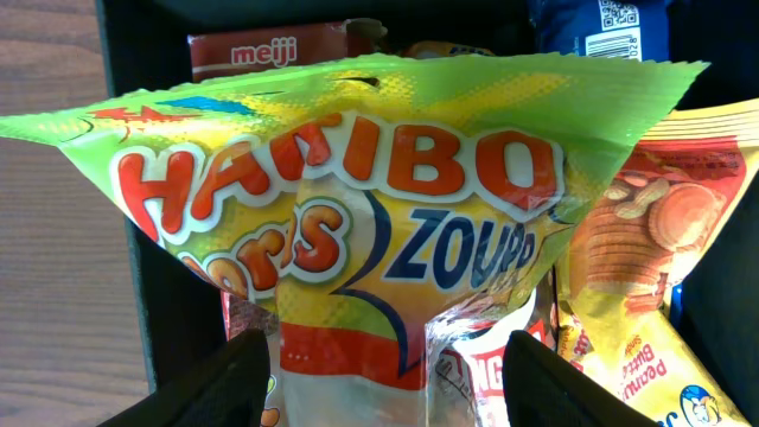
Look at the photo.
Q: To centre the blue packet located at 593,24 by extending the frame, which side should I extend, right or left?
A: Right.
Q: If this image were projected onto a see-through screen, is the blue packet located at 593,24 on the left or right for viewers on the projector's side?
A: Right.
